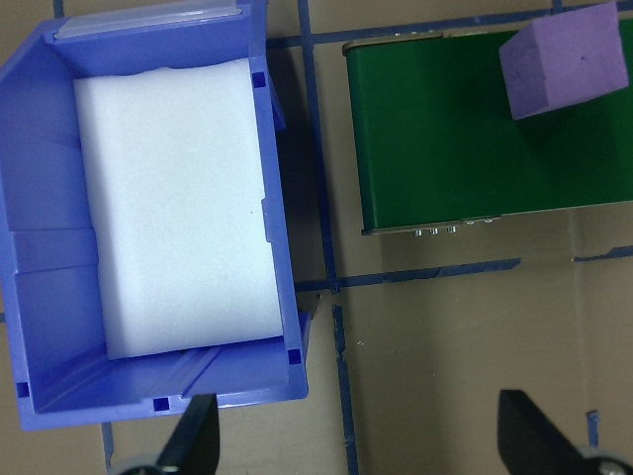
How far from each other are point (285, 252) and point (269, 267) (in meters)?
0.10

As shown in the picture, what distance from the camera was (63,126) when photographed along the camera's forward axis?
393 millimetres

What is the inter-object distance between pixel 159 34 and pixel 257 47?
11.7cm

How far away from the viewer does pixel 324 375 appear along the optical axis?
1.471 feet

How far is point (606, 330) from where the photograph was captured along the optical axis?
44.1 centimetres

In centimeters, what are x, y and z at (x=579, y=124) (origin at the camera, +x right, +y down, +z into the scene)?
(20.9, -9.2, 36.9)

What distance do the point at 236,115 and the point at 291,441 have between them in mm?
317

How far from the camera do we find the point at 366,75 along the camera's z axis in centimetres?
37.1

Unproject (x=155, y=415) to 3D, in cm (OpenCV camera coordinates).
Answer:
(-11.5, 12.4, 32.1)

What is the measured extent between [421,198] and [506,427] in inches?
10.05

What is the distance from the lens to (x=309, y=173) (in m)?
0.44

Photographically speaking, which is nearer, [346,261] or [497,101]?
[497,101]

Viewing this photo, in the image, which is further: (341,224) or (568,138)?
(341,224)

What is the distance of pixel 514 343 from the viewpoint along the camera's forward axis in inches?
17.44

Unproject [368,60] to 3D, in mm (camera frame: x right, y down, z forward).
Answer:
(39, -143, 370)

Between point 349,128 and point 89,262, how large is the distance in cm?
26.7

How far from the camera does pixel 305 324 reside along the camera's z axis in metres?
0.41

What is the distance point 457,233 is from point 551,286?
104 millimetres

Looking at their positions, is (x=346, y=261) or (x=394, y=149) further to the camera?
(x=346, y=261)

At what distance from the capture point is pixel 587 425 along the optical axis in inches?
17.43

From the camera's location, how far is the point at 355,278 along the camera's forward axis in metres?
0.45
